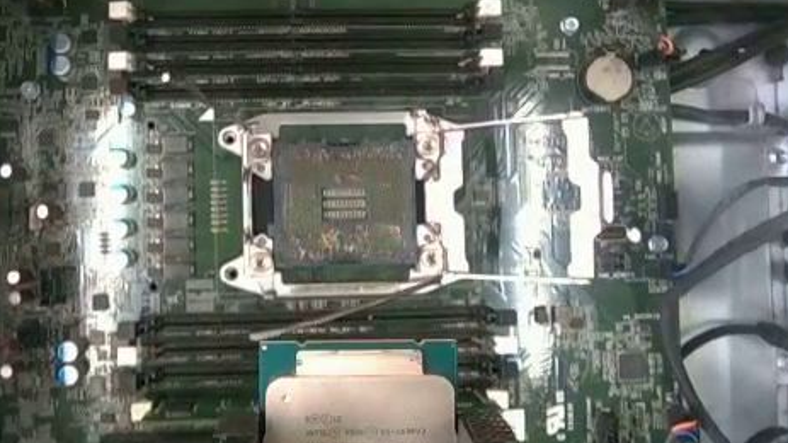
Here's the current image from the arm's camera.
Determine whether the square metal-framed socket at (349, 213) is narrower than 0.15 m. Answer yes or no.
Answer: yes
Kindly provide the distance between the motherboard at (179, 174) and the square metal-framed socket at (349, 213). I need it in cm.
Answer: Close to 7.2 cm.
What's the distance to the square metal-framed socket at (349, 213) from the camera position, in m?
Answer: Roughly 0.280 m from the viewpoint.
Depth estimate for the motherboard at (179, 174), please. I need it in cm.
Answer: The depth is 27.6 cm.
